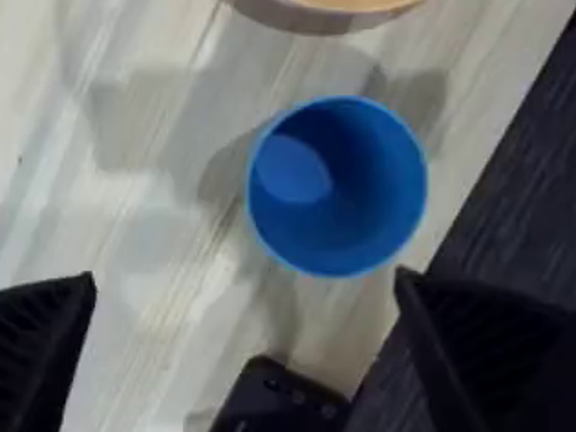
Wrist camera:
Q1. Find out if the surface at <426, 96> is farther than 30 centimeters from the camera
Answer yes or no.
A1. Yes.

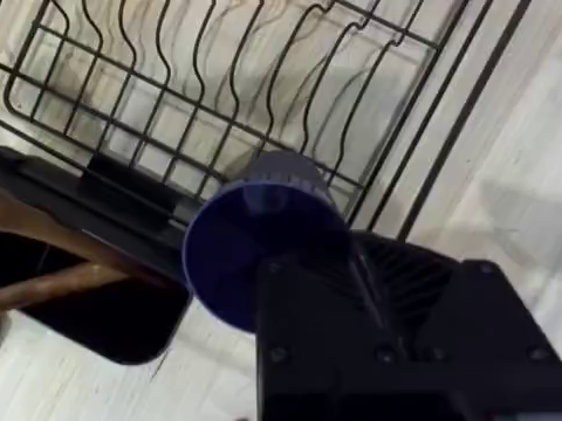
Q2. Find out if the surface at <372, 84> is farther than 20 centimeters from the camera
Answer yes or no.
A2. Yes.

